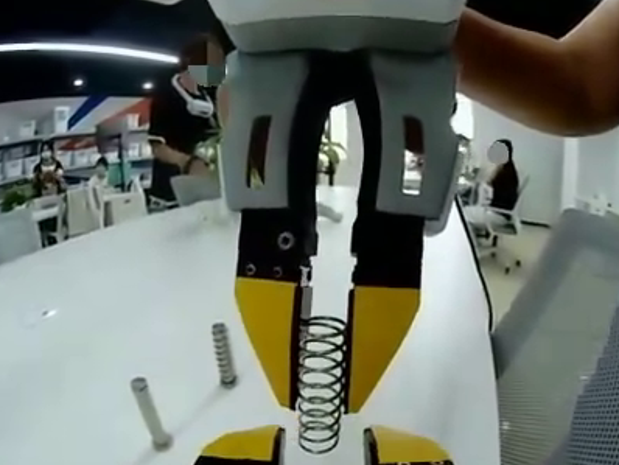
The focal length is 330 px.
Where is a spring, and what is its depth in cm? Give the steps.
Location: (321, 377)
Edges: (300, 384), (345, 386)
Size in the image = sqrt((345 - 300)^2 + (386 - 384)^2) = 45 px
Real size ≈ 1.6 cm
Distance = focal length * real size / size in the image = 330 * 1.6 / 45 = 11.7 cm
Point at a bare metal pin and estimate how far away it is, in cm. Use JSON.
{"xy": [150, 412], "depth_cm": 18.1}
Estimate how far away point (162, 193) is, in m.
1.46
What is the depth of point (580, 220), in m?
0.26
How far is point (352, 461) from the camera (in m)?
0.19
